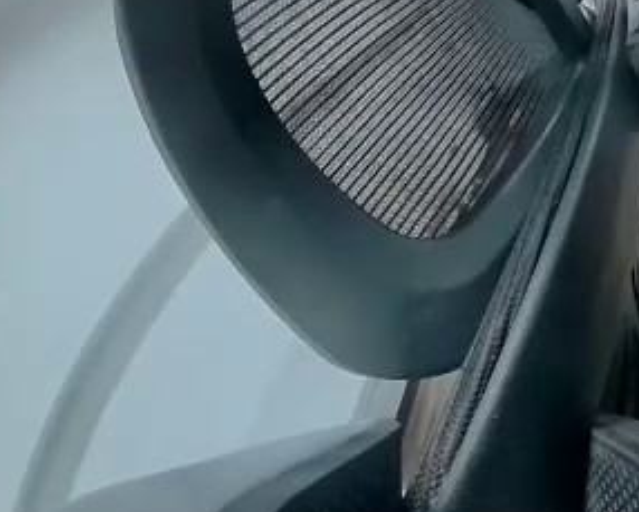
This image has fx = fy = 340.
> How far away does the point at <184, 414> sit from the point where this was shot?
148 cm
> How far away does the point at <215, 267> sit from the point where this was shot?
167 cm
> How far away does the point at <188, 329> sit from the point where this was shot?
157 cm
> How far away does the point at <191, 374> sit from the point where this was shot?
153 cm
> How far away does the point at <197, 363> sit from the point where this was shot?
155 cm
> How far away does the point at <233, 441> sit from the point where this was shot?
148 cm
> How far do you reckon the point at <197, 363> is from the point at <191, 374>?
6 cm
